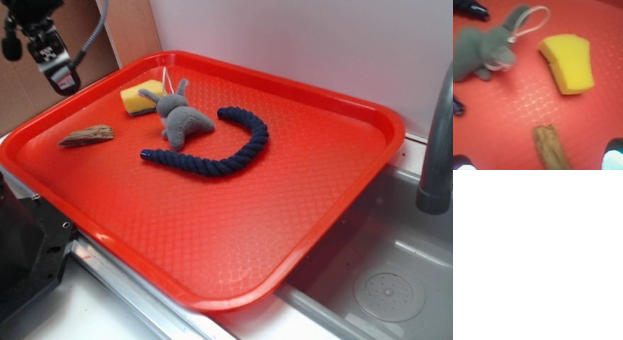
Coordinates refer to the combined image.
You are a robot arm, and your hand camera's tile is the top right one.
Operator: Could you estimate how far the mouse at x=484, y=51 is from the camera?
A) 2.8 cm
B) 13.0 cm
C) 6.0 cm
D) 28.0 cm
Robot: B)
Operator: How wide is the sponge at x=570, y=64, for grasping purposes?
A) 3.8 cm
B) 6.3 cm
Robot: A)
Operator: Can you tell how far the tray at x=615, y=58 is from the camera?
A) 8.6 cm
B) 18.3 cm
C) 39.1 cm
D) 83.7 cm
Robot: B)
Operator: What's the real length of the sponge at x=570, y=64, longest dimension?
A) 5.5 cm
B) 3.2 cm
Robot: A)
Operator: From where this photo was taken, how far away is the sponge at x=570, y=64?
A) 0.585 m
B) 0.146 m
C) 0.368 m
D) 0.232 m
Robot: B)
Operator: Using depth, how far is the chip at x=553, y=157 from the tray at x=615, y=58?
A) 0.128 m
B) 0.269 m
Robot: A)
